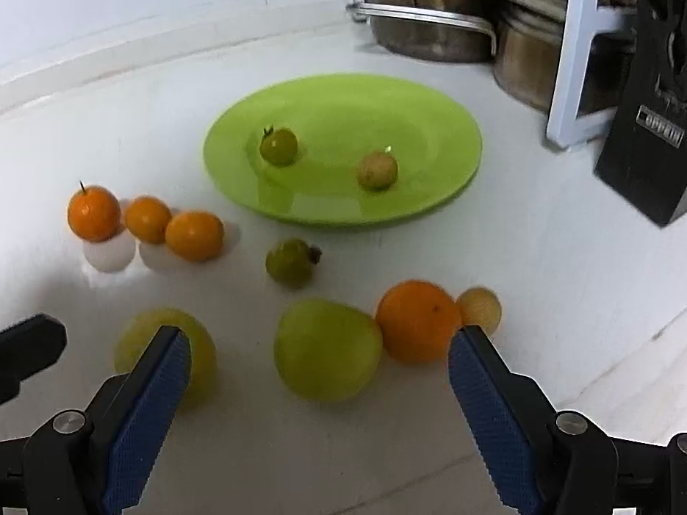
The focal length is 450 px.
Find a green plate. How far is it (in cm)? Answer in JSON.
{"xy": [343, 118], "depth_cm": 39.8}
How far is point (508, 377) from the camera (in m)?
0.088
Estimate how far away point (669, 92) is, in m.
0.238
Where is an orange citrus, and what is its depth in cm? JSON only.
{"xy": [416, 317], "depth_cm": 19.8}
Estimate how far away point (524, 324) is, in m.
0.225
